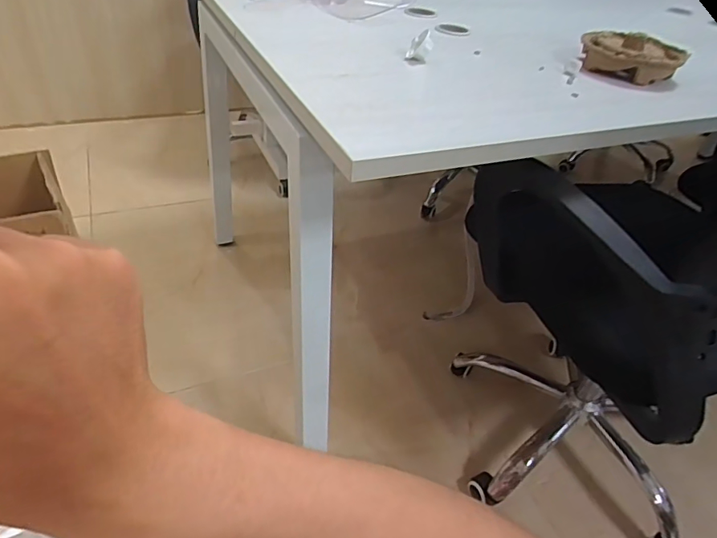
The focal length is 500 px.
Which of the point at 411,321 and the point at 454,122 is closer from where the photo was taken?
the point at 454,122

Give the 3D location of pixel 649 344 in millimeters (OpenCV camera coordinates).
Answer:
(355, 93, 611)

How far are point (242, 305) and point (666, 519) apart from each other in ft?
3.648

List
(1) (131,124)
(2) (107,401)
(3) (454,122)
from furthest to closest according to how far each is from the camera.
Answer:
(1) (131,124), (3) (454,122), (2) (107,401)

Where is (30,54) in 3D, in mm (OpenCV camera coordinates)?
(-1183, -774, 1803)

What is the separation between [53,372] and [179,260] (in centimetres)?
136.9

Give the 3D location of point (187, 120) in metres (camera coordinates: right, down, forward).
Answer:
(-0.712, -0.616, 2.082)

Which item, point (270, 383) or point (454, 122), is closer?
point (454, 122)

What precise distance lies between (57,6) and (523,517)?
209.7 centimetres

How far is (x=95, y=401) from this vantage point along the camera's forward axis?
0.167m

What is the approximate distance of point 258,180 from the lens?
5.884 ft

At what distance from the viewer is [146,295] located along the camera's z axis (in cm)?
128.7

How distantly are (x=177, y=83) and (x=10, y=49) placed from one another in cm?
55.9

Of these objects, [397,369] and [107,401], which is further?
[397,369]

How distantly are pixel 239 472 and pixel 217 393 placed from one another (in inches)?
38.98

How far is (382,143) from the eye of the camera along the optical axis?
0.529m

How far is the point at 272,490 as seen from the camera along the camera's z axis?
205 mm

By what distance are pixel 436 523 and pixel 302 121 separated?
49.3cm

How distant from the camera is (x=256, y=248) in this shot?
1579mm

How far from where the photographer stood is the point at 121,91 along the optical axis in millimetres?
1987

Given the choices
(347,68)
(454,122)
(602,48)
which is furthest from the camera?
(602,48)

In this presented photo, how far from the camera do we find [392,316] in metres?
1.297

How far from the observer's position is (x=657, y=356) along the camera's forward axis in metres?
0.611
